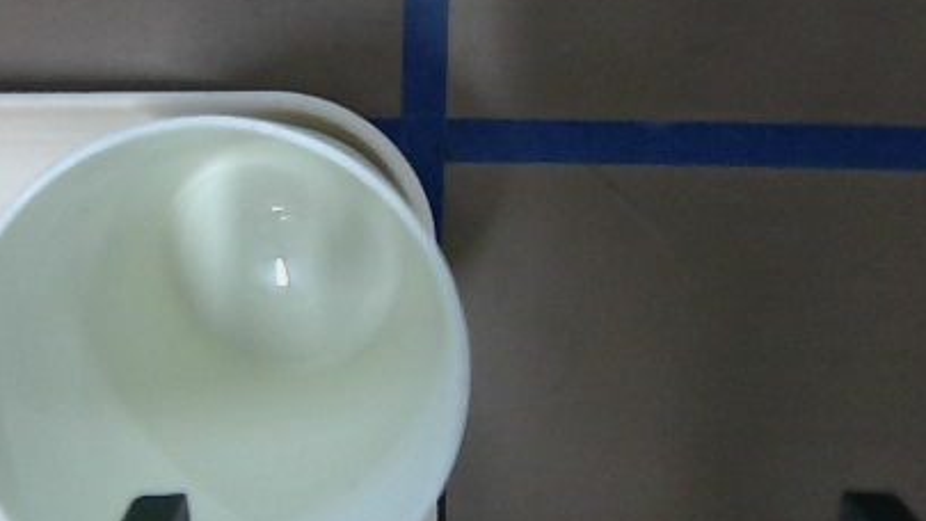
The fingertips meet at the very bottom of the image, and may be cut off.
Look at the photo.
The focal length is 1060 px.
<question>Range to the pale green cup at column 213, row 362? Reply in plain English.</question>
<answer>22.5 cm or so.</answer>
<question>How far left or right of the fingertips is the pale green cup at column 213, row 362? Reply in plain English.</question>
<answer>Looks like 6.2 cm left.</answer>
